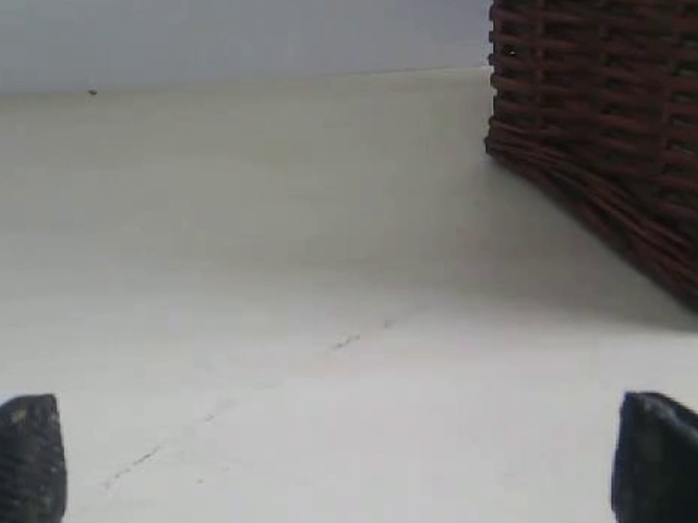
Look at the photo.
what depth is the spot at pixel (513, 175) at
Roughly 50.5 cm.

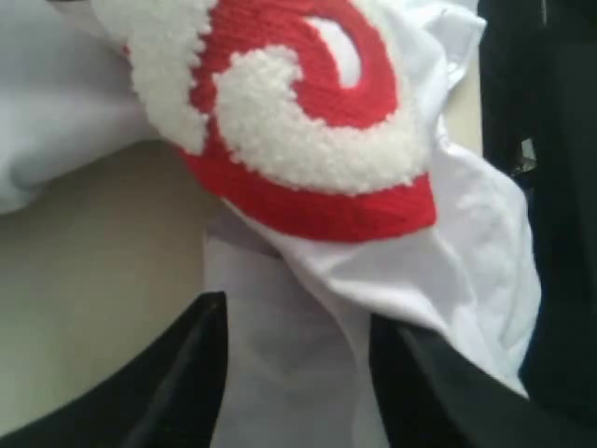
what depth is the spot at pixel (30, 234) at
Roughly 13.9 cm.

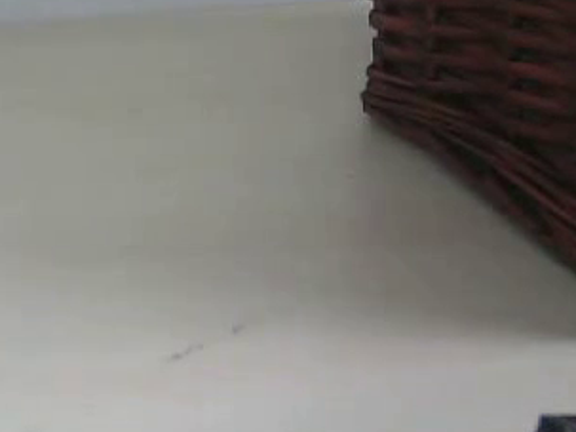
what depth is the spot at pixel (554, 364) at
Roughly 37.5 cm.

